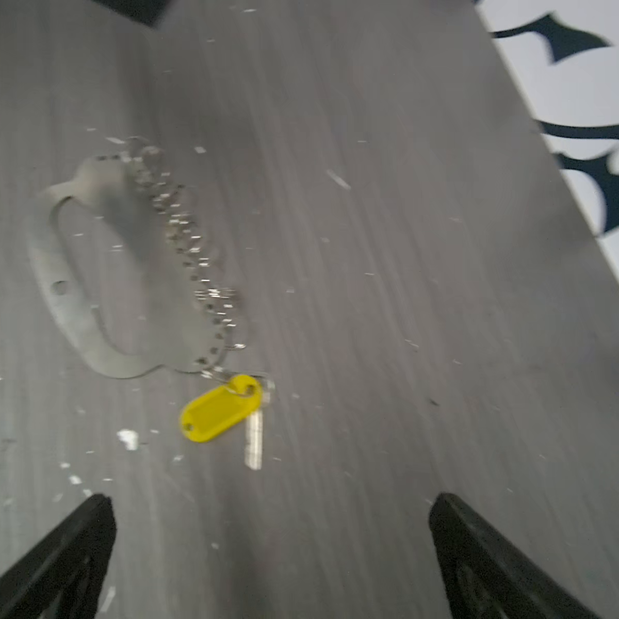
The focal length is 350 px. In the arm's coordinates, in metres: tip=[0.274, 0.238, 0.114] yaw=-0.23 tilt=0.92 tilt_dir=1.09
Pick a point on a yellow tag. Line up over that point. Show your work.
Yellow tag: pixel (227, 405)
Spot straight below the gripper: (209, 494)
Error right in the picture: about 0.007 m
Error up in the picture: about 0.044 m
Picture right, in the arm's axes = (cos(yaw), sin(yaw)) = (cos(-0.23), sin(-0.23)) = (0.974, -0.228)
Picture up, in the arm's axes = (-sin(yaw), cos(yaw)) = (0.228, 0.974)
Move = error right * picture right + error up * picture up = 0.007 * (0.974, -0.228) + 0.044 * (0.228, 0.974) = (0.017, 0.041) m
Target = tip + move = (0.274, 0.238) + (0.017, 0.041) = (0.291, 0.279) m
Length of the move = sqrt(0.017^2 + 0.041^2) = 0.044 m
Lined up before the move (within 0.02 m)? 0.044 >= 0.02, so no
